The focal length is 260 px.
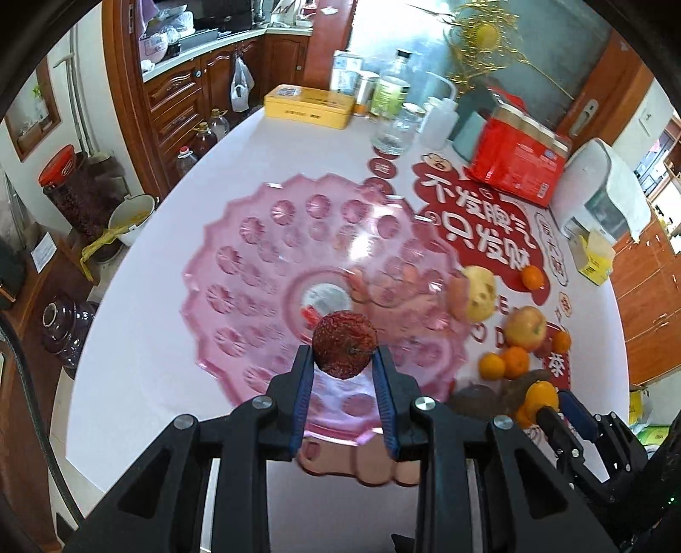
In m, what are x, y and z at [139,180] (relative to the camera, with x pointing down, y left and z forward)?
(-0.513, 0.945, 0.891)

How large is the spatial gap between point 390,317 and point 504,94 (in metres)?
0.526

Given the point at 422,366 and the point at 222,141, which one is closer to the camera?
the point at 422,366

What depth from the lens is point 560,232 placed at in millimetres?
513

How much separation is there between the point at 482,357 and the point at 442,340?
114 mm

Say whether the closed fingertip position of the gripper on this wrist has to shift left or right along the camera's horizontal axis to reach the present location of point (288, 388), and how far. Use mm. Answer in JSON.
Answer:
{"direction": "left", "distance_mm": 17}

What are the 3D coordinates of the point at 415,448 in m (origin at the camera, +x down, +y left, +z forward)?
(0.046, -0.022, 0.063)

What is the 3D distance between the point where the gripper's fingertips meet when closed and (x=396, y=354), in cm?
13.9

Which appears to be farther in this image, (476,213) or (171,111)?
(171,111)

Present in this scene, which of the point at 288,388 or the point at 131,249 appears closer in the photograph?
the point at 288,388

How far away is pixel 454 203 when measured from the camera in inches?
17.00

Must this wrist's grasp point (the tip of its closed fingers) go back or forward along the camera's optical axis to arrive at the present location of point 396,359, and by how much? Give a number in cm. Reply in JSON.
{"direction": "forward", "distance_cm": 11.8}

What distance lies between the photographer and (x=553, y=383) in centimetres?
30.2

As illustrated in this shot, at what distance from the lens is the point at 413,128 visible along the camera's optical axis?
1.466 feet

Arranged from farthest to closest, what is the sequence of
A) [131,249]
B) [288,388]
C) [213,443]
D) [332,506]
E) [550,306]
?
[550,306]
[131,249]
[332,506]
[288,388]
[213,443]

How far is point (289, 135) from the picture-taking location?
436mm

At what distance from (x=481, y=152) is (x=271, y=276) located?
490 millimetres

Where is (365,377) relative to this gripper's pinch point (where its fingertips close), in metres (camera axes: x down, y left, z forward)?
(0.049, -0.025, 0.103)

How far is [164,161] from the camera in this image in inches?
37.28

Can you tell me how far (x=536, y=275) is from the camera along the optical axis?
0.352m

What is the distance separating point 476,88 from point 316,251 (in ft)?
1.957

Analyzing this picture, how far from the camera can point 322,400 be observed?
0.202 metres

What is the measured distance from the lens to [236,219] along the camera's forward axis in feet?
0.823

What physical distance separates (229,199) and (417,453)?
37.0 cm

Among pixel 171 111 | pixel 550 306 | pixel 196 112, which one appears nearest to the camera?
pixel 550 306

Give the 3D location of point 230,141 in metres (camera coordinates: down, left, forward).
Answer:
(-0.272, 0.201, 0.401)

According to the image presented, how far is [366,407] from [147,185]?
1334 mm
